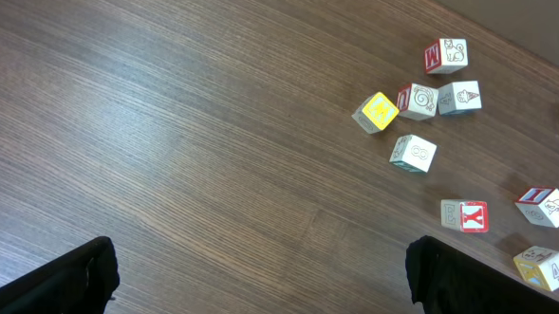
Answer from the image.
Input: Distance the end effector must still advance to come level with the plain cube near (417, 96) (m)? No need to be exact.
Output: 0.24 metres forward.
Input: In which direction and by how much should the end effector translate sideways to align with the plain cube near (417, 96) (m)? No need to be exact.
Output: 0.16 metres right to line up with the plain cube near (417, 96).
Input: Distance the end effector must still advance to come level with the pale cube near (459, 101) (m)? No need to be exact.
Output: 0.24 metres more.
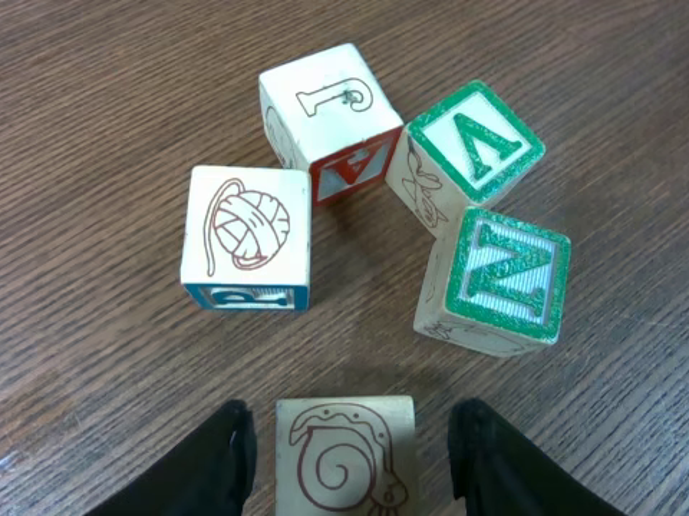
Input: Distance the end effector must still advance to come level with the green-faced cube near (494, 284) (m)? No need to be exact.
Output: 0.03 metres forward.
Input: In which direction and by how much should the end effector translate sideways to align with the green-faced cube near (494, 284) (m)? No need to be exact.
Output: 0.03 metres right to line up with the green-faced cube near (494, 284).
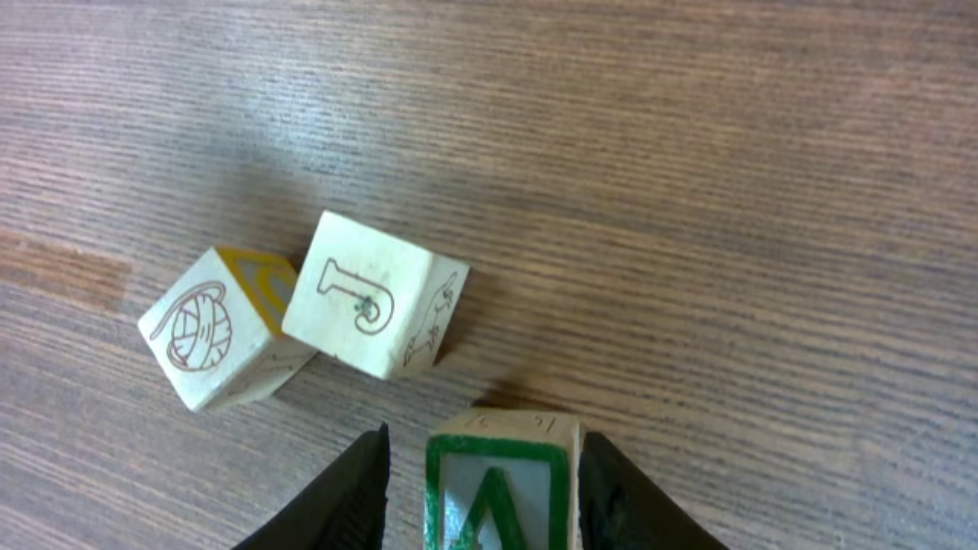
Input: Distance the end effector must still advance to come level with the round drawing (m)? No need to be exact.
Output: 0.03 metres forward.
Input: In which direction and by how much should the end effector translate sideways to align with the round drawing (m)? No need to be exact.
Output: 0.07 metres left to line up with the round drawing.
